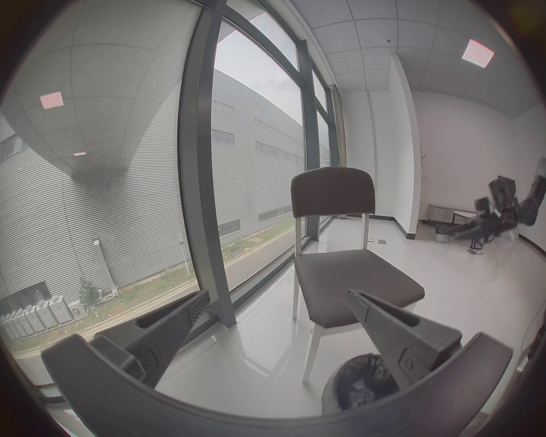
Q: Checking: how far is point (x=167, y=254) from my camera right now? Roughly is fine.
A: 56cm
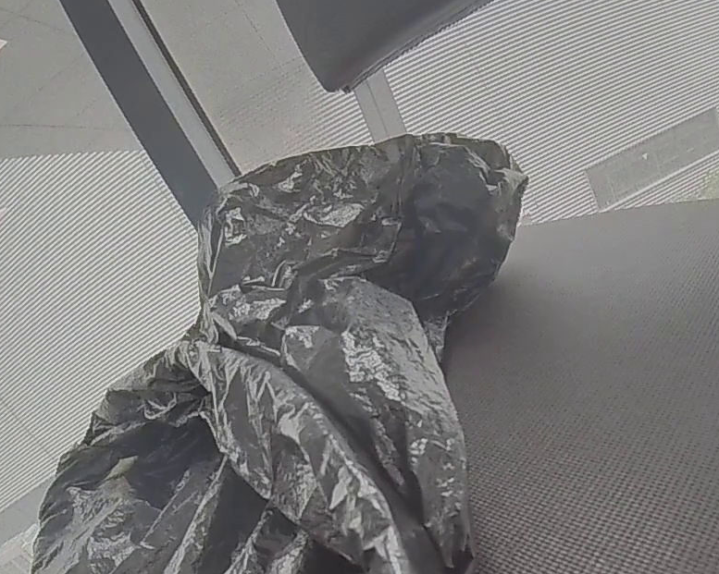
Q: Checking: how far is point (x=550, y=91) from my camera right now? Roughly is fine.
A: 84cm
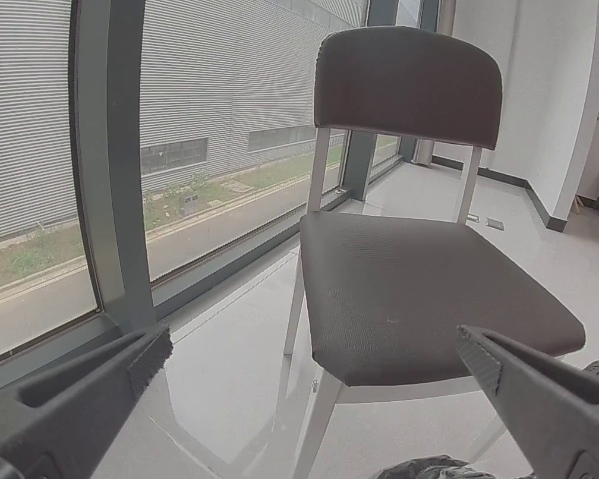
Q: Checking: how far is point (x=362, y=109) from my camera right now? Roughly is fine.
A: 50cm
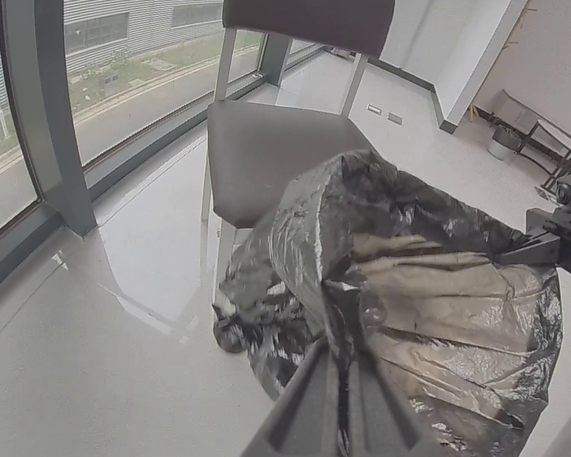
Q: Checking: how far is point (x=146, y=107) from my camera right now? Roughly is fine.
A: 101cm
